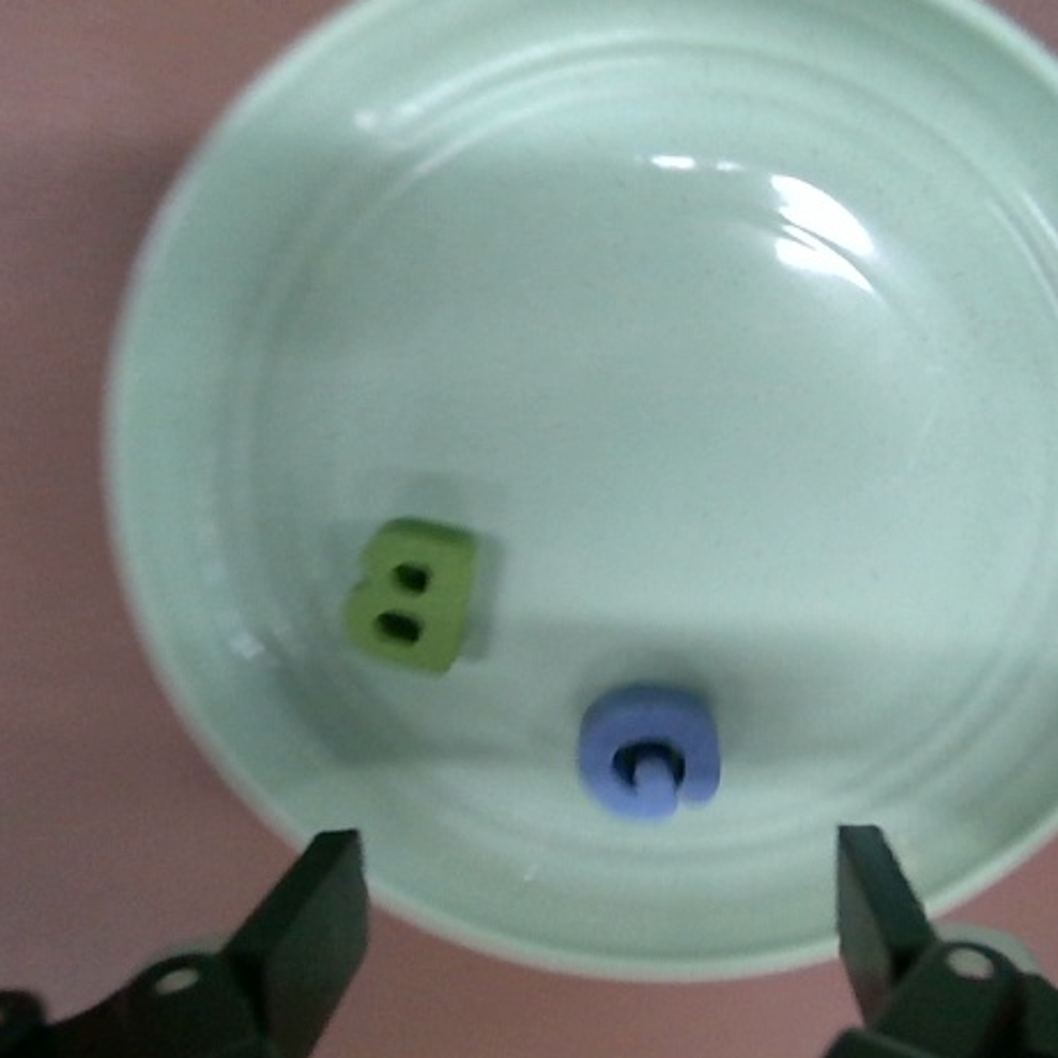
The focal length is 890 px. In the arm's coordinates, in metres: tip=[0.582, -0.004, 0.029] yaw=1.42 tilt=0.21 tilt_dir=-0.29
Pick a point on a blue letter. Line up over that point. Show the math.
Blue letter: at (652, 750)
Where the gripper would land: (611, 752)
Error right in the image ≈ 0.009 m
Error up in the image ≈ -0.002 m
Image right, in the arm's axes = (cos(yaw), sin(yaw)) = (cos(1.42), sin(1.42)) = (0.150, 0.989)
Image up, in the arm's axes = (-sin(yaw), cos(yaw)) = (-0.989, 0.150)
Move = error right * image right + error up * image up = 0.009 * (0.150, 0.989) + (-0.002) * (-0.989, 0.150) = (0.003, 0.009) m
Goal = tip + move = (0.582, -0.004) + (0.003, 0.009) = (0.585, 0.005) m
Distance to move = sqrt(0.003^2 + 0.009^2) = 0.009 m
Lined up before moving (within 0.02 m)? 0.009 < 0.02, so yes
